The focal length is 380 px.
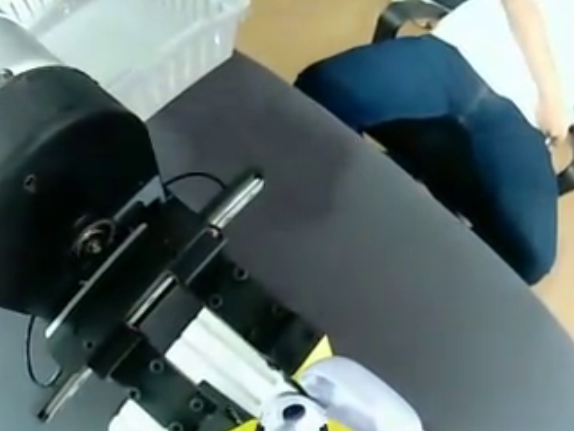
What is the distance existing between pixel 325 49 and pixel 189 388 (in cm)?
157.6

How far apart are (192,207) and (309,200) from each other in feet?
0.332

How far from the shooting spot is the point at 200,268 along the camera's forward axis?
134 mm

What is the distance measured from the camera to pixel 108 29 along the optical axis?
0.413m

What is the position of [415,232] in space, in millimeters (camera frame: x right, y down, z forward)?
(116, 13, 334)

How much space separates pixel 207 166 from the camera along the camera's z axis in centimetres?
33.9

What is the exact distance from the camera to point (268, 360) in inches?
5.30

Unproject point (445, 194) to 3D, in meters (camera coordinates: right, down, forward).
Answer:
(0.341, -0.055, 0.777)

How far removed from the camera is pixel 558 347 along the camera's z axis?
303 mm

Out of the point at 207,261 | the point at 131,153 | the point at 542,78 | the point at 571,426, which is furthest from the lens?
the point at 542,78

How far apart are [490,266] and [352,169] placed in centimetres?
16.3

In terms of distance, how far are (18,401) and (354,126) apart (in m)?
0.701

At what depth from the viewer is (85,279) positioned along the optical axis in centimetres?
12.2

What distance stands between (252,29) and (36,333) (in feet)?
4.991

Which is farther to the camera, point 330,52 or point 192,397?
point 330,52

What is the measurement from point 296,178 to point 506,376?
26.9 centimetres

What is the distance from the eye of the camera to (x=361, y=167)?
0.355 m

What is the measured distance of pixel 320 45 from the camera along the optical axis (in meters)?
1.492

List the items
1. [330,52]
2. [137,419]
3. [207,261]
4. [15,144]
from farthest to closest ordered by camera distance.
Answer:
[330,52] > [137,419] > [207,261] > [15,144]

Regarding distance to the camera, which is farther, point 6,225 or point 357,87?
point 357,87

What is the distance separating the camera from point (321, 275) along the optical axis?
0.308m

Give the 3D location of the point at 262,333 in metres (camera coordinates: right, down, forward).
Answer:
(-0.009, 0.043, 0.134)

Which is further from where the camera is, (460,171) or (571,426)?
(460,171)
